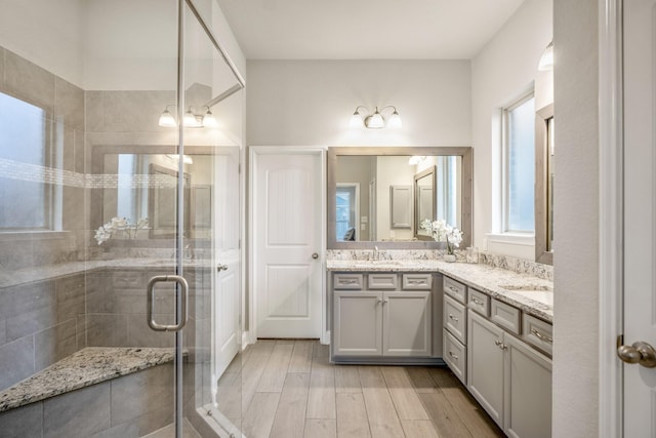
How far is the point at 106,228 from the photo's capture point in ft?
4.66

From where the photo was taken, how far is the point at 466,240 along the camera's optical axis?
343cm

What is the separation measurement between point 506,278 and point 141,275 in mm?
2252

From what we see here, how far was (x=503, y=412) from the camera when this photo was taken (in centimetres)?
181

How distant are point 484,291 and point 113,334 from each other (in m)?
1.99

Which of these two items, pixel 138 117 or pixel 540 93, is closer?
pixel 138 117

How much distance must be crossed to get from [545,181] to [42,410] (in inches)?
115

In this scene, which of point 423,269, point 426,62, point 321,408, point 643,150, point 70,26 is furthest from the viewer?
point 426,62

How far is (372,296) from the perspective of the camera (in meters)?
2.85

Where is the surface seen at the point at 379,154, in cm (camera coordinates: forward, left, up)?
(346, -54, 67)

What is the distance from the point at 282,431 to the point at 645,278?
191 cm

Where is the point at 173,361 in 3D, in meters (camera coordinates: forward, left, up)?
(1.45, 0.67, -0.62)

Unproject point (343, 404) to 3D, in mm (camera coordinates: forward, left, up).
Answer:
(2264, -108, -1263)

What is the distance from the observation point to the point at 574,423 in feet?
3.63

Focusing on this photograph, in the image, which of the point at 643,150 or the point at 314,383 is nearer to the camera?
the point at 643,150

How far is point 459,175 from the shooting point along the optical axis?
346 centimetres

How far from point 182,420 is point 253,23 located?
9.47ft

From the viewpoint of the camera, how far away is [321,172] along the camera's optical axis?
11.4ft

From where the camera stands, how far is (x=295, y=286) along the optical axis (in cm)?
352

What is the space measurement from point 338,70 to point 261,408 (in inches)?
123

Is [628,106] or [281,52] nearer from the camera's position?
[628,106]

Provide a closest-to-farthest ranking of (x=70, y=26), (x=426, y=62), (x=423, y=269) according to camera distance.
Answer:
(x=70, y=26), (x=423, y=269), (x=426, y=62)

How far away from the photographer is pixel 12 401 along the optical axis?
1111mm
